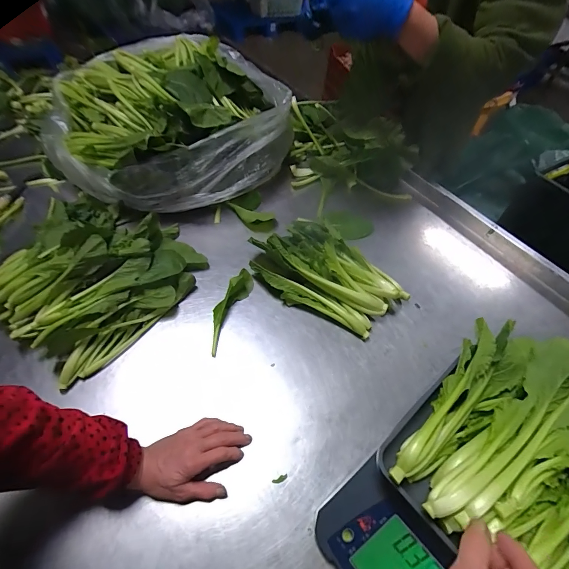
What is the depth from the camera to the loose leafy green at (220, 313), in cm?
63.9
